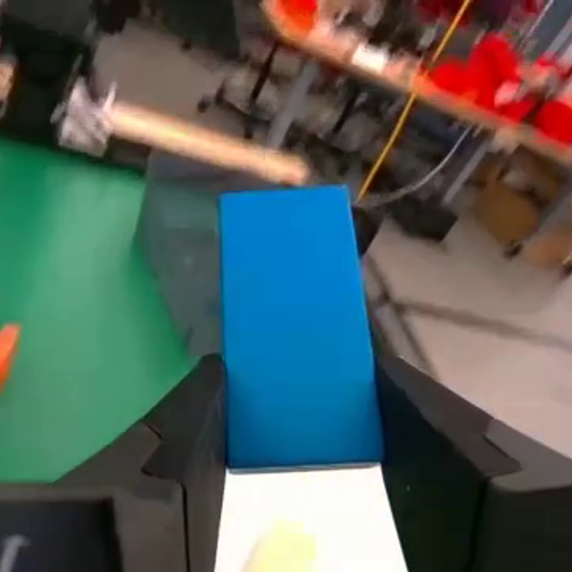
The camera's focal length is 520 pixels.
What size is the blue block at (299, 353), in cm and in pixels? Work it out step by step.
True size ≈ 6.0 cm
Opposite edges: (292, 191), (305, 464)
Size in pixels = √((305 − 292)² + (464 − 191)²) = 273 px
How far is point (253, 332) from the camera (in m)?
0.109
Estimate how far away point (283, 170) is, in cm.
76.0
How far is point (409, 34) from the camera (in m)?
2.523
